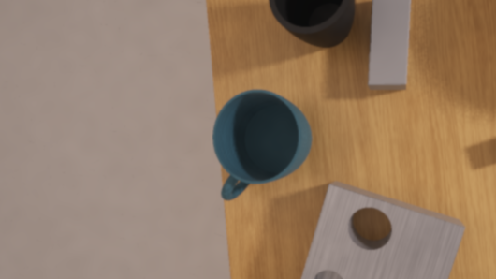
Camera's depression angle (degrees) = 69 degrees
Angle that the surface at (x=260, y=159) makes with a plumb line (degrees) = 89 degrees
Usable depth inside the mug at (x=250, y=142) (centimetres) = 6.1 cm
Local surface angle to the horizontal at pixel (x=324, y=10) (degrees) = 1 degree
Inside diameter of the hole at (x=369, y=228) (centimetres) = 3.7 cm
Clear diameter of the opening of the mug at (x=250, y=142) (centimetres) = 7.7 cm
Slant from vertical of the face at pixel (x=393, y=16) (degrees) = 90 degrees
